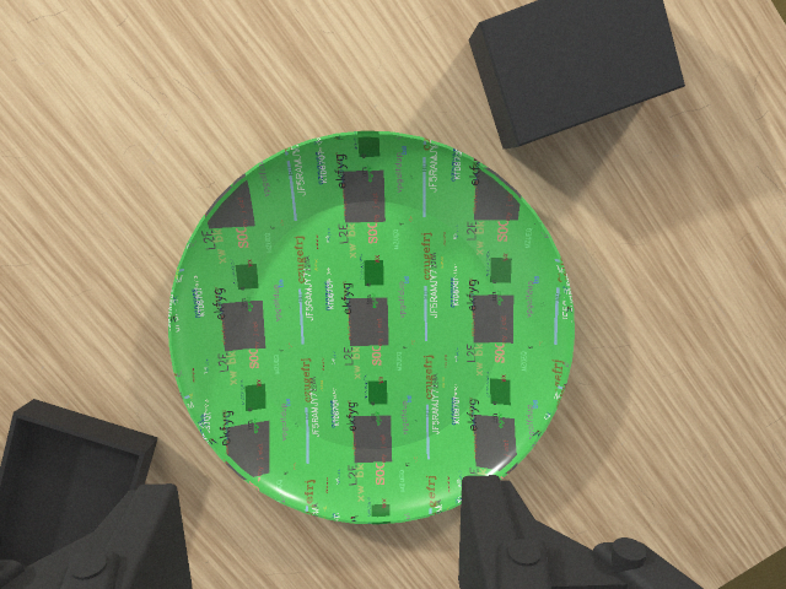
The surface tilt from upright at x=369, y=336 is 90°.
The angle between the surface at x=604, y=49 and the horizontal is 0°.
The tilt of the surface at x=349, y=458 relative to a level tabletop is 22°.
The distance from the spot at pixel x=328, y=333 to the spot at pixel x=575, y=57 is 14.2cm.
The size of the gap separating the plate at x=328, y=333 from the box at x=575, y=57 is 1.0cm.
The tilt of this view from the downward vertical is 11°.
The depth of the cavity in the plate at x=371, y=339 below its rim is 1.5cm.
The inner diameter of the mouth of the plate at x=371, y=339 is 15.9cm.
